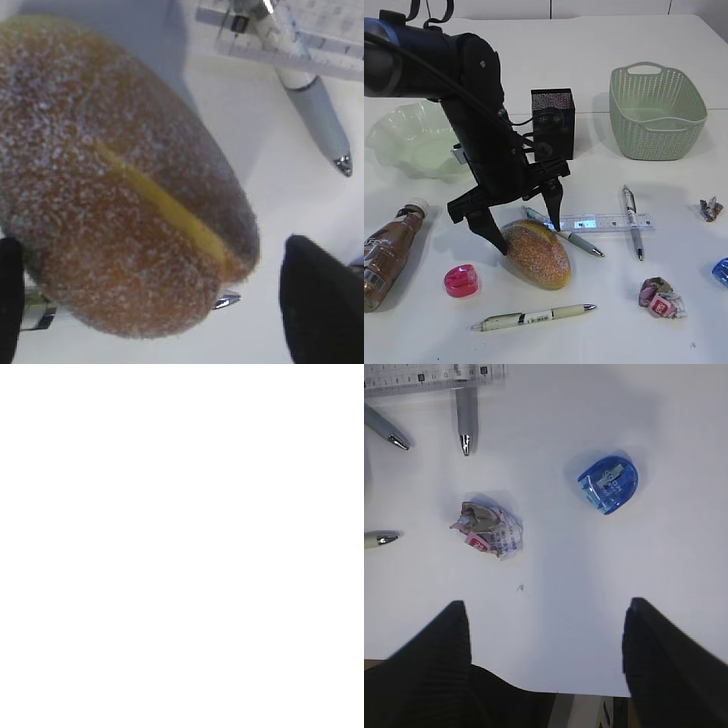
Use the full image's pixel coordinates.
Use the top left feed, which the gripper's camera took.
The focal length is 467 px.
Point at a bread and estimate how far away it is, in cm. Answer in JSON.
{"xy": [111, 211], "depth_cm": 10.3}
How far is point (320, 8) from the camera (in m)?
0.150
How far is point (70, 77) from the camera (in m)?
0.104
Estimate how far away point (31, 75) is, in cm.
10.3
